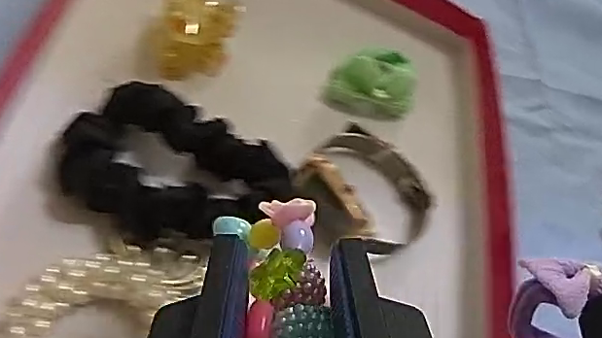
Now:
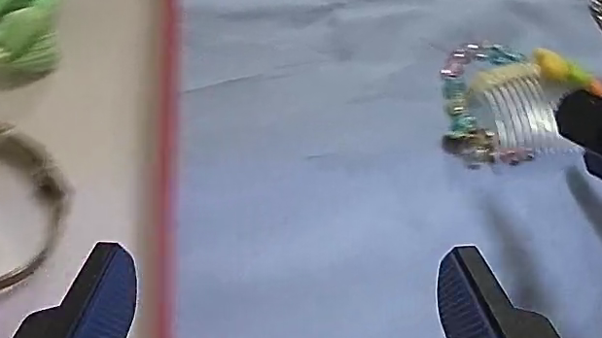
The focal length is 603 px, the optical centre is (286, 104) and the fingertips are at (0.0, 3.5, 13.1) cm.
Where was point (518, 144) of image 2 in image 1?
out of view
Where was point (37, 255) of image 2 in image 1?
[405, 241]
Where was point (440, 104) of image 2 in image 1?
out of view
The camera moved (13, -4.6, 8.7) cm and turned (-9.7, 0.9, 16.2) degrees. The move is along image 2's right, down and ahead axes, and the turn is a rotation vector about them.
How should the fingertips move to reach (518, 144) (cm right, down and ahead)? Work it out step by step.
Same point in image 1: out of view, so can't triangulate
Depth ≈ 24.7 cm
Right of the camera ≈ 10.0 cm
Down from the camera ≈ 1.7 cm
Offset = (right, down, depth) - fingertips = (10.0, 1.7, 24.7) - (0.0, 3.5, 13.1) = (10.0, -1.8, 11.6) cm
Between the fingers? no
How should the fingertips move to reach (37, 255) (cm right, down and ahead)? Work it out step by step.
Same point in image 1: (405, 241)
Lens distortion: too large to triangulate
Depth ≈ 16.6 cm
Right of the camera ≈ -7.5 cm
Down from the camera ≈ 4.6 cm
Offset = (right, down, depth) - fingertips = (-7.5, 4.6, 16.6) - (0.0, 3.5, 13.1) = (-7.5, 1.1, 3.5) cm
Between the fingers? no
